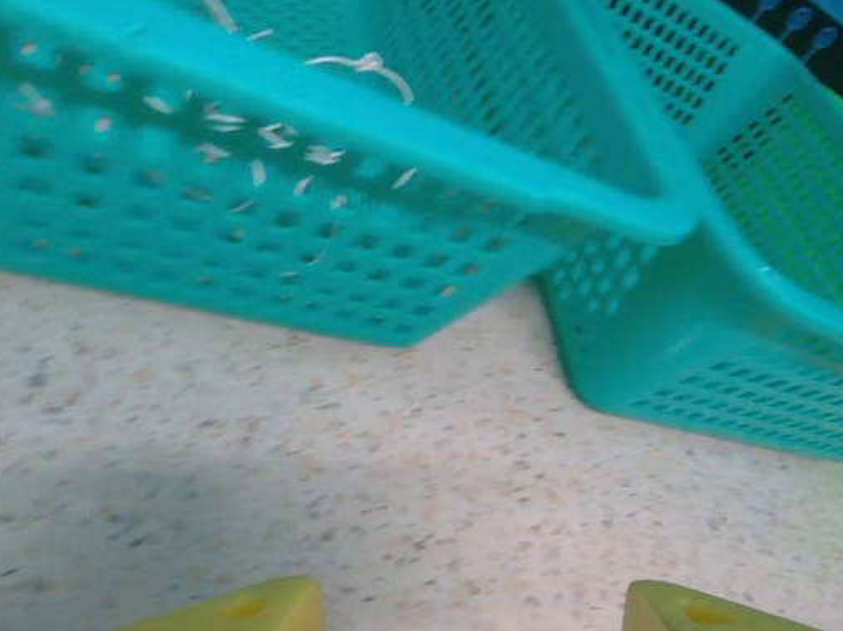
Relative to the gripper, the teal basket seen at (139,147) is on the left.
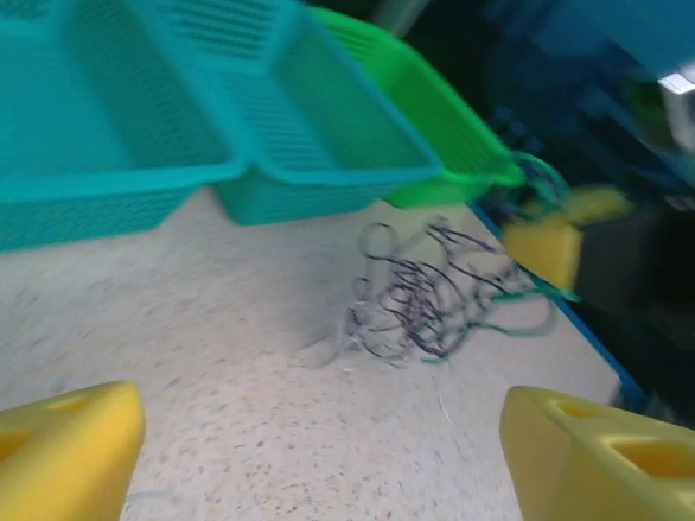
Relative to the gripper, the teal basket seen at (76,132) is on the left.
